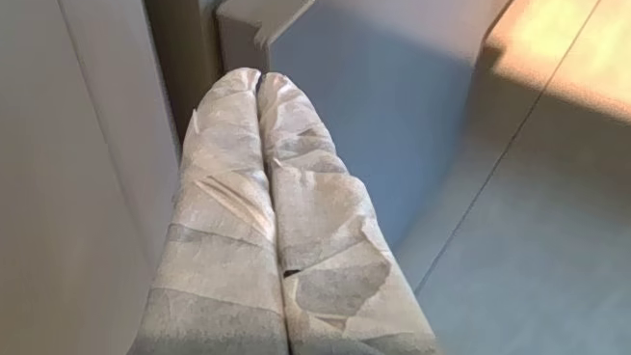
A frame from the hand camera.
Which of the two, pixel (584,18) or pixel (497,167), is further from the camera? Pixel (584,18).
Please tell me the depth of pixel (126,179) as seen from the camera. Approx. 0.52 meters.
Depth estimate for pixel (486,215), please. Approx. 1.33 meters.
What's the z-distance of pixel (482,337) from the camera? Approx. 1.18 meters.
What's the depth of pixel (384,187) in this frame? Approx. 0.96 meters.
